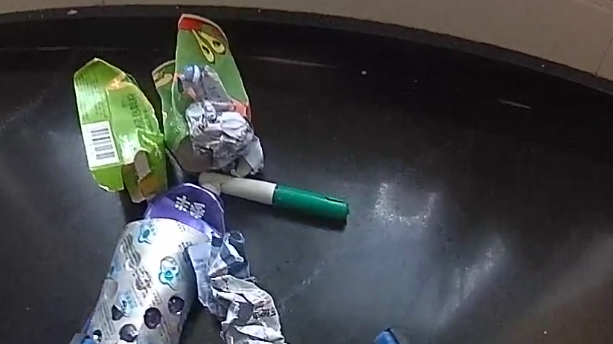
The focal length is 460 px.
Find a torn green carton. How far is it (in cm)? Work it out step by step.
Position in the image: (117, 130)
Edge pixels: (82, 137), (157, 122)
Size in the image = √((157 - 82)² + (137 - 122)²) = 76 px
Actual size ≈ 5.1 cm
Depth = focal length × actual size / size in the image = 460 × 5.1 / 76 = 30.9 cm
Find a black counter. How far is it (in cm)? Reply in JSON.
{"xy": [495, 257], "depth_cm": 26.1}
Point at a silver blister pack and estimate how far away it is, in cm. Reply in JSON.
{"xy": [139, 323], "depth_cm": 23.2}
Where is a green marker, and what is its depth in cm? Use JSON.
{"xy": [288, 198], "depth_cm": 28.7}
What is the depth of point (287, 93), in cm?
35.3
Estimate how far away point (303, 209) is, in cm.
28.7
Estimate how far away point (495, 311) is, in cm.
24.4
